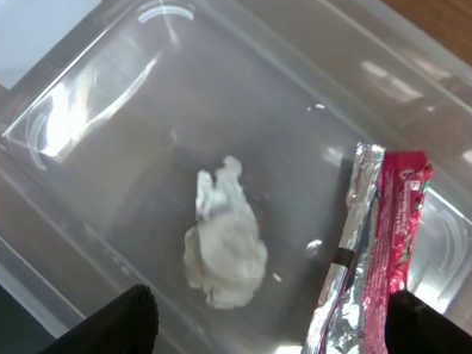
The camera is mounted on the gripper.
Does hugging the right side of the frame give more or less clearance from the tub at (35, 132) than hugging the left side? more
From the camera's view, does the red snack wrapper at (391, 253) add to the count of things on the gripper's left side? no
